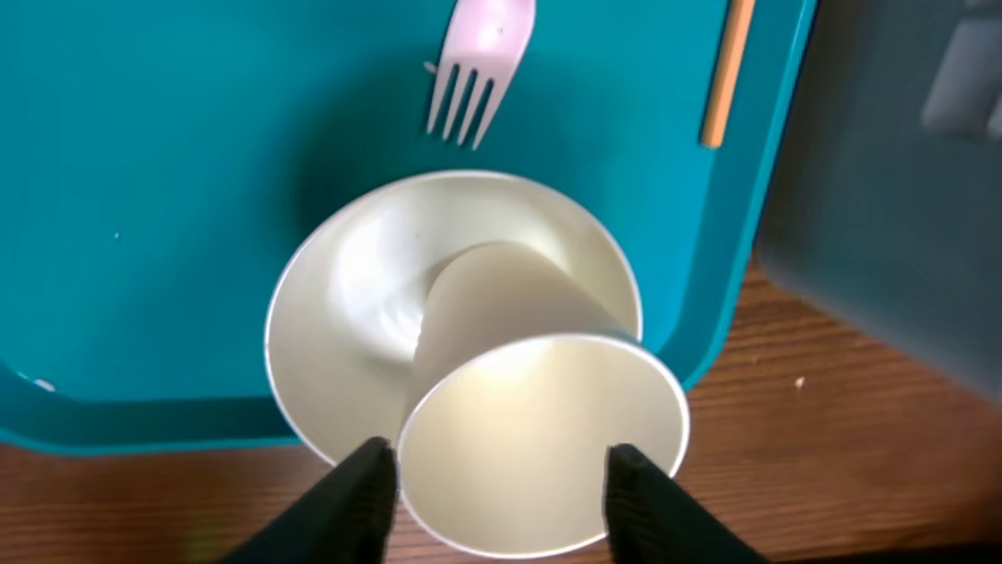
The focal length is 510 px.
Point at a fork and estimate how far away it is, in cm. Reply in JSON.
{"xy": [482, 47], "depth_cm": 16.2}
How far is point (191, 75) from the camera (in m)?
0.159
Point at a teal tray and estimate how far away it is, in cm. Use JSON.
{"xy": [157, 204], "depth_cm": 17.3}
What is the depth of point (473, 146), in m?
0.179
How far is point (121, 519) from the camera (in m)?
0.229
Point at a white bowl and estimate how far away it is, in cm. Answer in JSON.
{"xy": [345, 298], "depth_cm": 17.5}
